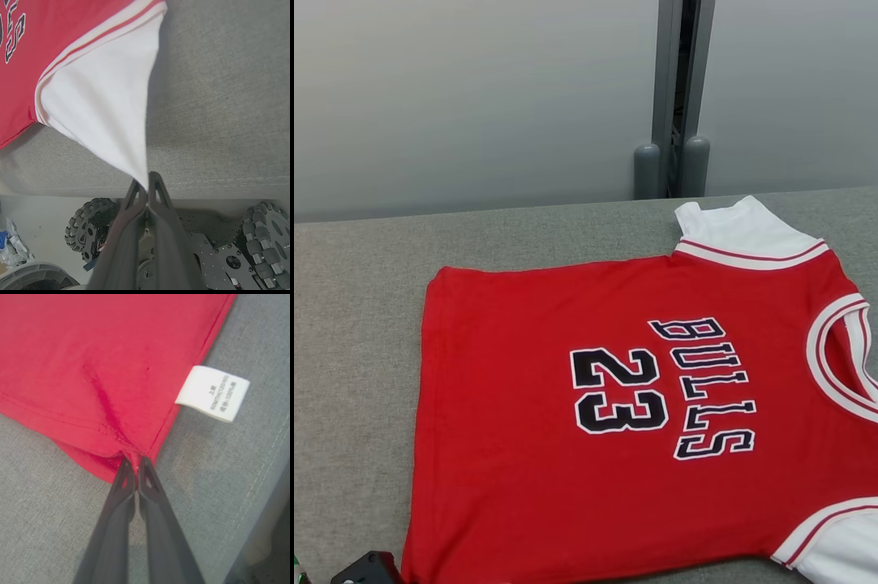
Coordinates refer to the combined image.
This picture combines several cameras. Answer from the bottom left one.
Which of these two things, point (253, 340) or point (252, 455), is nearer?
point (252, 455)

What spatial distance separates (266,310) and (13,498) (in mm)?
273

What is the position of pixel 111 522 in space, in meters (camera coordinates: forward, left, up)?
(0.066, 0.012, -0.029)

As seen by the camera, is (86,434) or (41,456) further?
(41,456)

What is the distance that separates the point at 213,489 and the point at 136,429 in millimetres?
73

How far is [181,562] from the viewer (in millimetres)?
54

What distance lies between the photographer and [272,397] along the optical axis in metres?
0.161

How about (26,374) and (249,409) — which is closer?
(249,409)

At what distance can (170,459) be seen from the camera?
0.154m

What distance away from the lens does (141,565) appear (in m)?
0.134

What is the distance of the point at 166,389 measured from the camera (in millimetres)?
157

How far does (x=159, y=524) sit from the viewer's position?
6.6 centimetres

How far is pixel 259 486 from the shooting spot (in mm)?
147

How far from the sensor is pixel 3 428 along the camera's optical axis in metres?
0.176

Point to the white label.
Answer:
(212,393)

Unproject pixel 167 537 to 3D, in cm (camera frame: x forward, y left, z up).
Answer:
(6.2, -0.7, -3.1)

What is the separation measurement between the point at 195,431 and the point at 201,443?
0.033 feet

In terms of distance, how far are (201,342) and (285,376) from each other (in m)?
0.074
